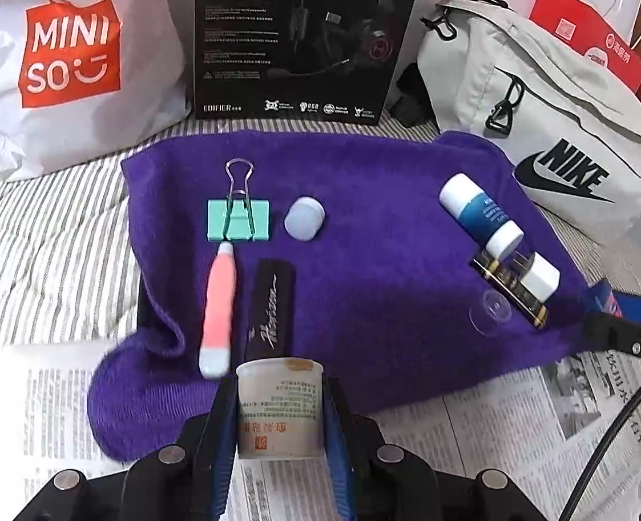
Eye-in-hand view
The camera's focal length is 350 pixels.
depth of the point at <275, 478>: 0.148 meters.
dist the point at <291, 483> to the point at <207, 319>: 0.098 meters.
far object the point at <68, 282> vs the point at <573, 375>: The point at <573, 375>.
